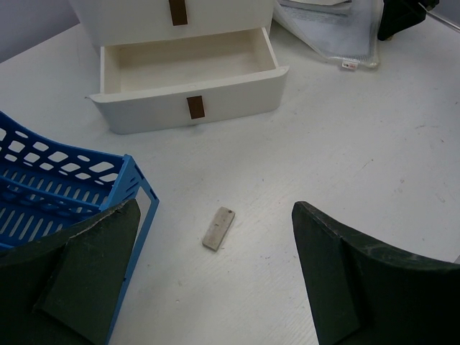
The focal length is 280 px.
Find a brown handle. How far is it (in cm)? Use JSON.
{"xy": [195, 102], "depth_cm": 38.2}
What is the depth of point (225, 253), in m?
0.353
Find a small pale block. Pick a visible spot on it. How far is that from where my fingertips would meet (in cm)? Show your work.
Where the fingertips would meet: pixel (214, 207), depth ≈ 14.9 cm
Small pale block: pixel (221, 223), depth ≈ 35.8 cm
Ahead = object depth − fingertip depth = 35.8 − 14.9 = 20.9 cm
Right of the fingertips ≈ 0.1 cm
Down from the fingertips ≈ 4.4 cm
Straight-line distance = √(ahead² + right² + down²) = √(20.9² + 0.1² + 4.4²) = 21.4 cm
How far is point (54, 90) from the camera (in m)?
0.466
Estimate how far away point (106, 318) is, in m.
0.111
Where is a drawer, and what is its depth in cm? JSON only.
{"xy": [238, 61], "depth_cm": 47.5}
